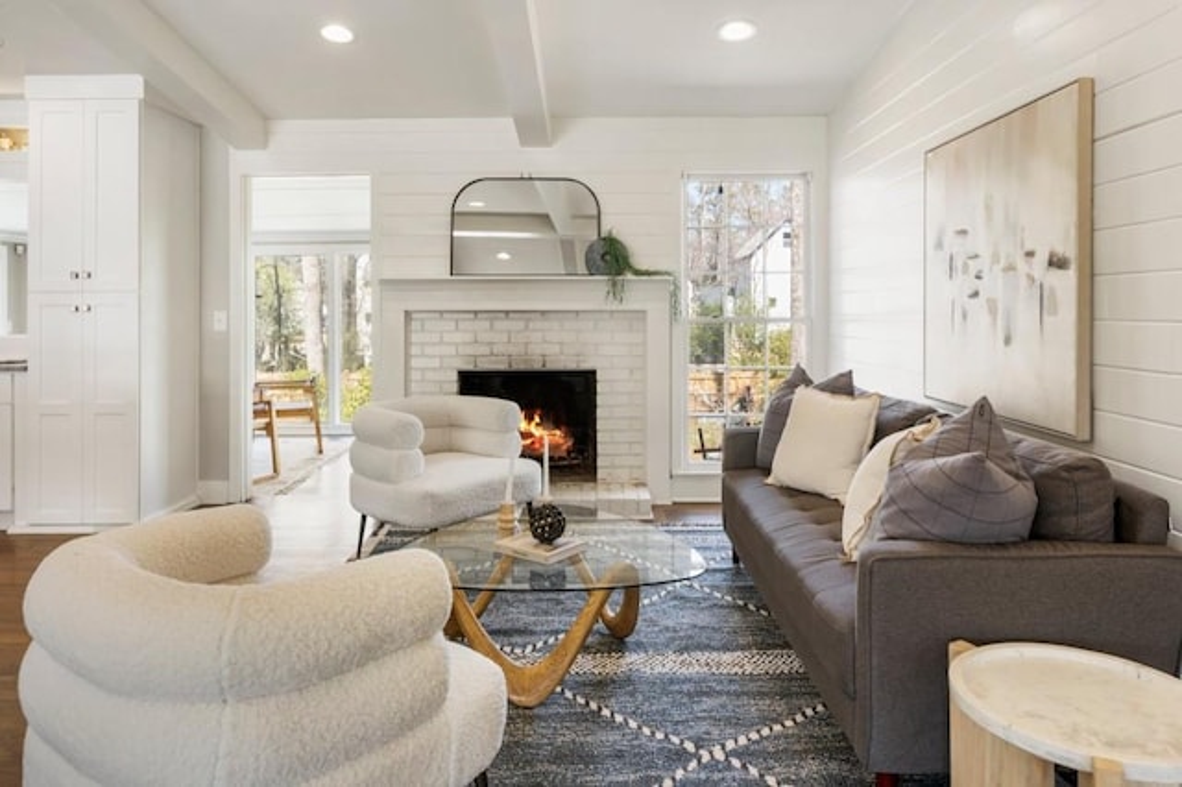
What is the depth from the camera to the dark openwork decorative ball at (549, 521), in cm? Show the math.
Opposite edges: (546, 501), (546, 545)
Actual span across the line of sight: about 14.5 cm
Span in the image = 545 - 501 = 44 px
Focal length: about 760 px
Distance = focal length * actual span / span in the image = 760 * 14.5 / 44 = 250.5 cm
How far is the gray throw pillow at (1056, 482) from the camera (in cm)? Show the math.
Opposite edges: (1057, 444), (1057, 541)
Actual span across the line of sight: about 23.0 cm
Span in the image = 541 - 444 = 97 px
Distance = focal length * actual span / span in the image = 760 * 23.0 / 97 = 180.2 cm
